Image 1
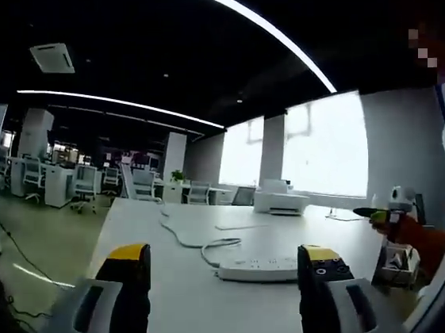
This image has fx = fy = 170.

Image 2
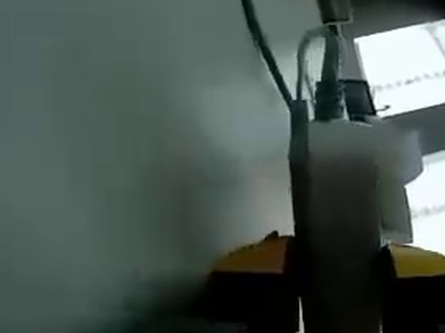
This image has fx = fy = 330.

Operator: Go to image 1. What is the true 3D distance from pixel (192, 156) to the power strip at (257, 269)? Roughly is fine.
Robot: Roughly 669 cm.
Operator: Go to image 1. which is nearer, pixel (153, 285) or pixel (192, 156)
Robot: Pixel (153, 285).
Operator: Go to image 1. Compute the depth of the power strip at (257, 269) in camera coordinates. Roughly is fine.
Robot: Roughly 27 cm.
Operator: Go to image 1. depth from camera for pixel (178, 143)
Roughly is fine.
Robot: Roughly 600 cm.
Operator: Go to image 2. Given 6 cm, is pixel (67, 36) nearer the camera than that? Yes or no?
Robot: No.
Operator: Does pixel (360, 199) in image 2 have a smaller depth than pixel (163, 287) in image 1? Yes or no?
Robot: Yes.
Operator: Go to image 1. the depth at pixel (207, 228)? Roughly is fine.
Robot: Roughly 66 cm.
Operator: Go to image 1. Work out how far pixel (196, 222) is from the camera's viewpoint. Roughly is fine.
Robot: Roughly 73 cm.
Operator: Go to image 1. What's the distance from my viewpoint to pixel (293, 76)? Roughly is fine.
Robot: Roughly 245 cm.
